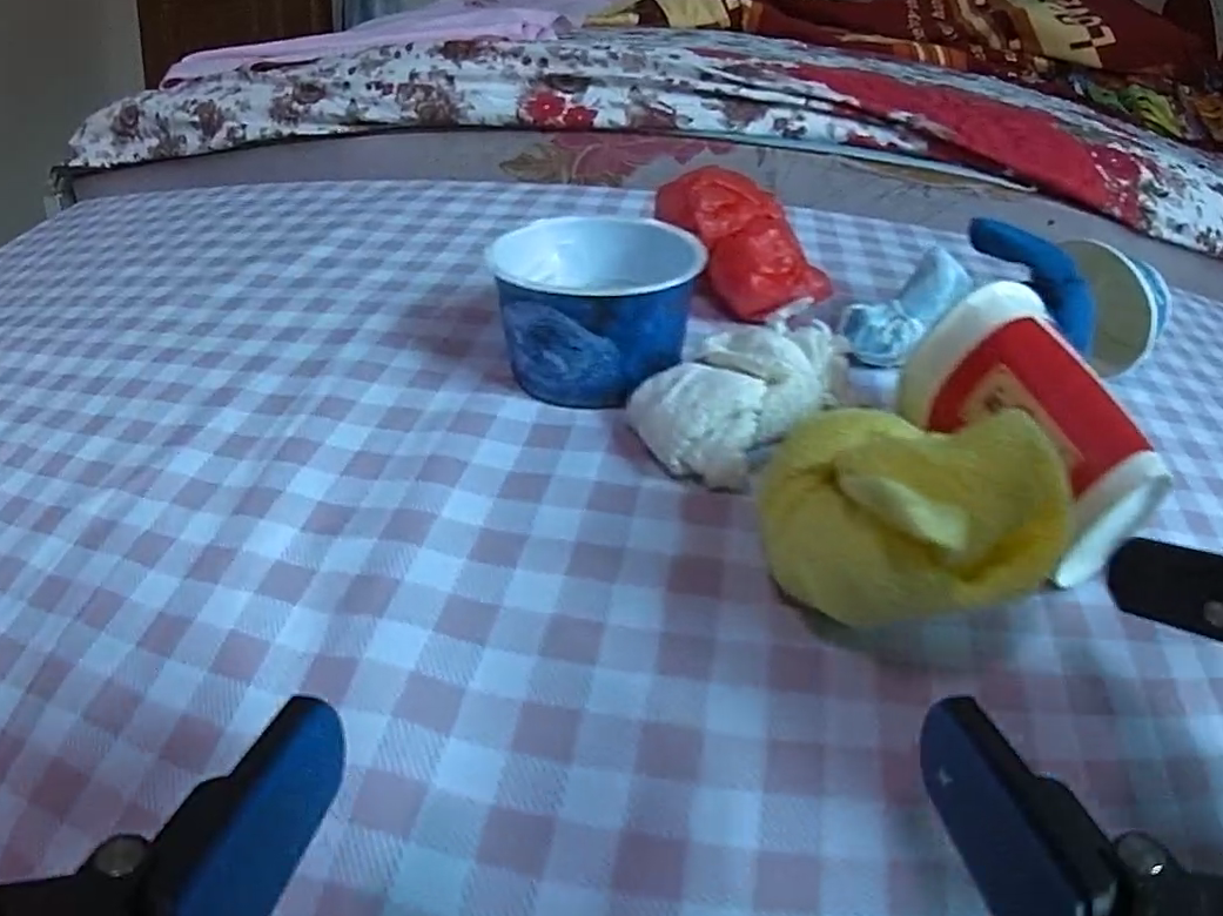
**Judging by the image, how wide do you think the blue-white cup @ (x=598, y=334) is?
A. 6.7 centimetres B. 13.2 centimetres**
A

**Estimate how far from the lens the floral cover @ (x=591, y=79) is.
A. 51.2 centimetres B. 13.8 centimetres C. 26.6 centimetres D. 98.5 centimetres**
A

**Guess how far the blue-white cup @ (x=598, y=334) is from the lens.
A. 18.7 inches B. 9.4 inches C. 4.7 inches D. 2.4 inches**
B

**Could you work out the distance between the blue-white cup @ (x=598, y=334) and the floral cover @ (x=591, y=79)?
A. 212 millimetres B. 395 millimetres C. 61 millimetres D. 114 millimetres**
B

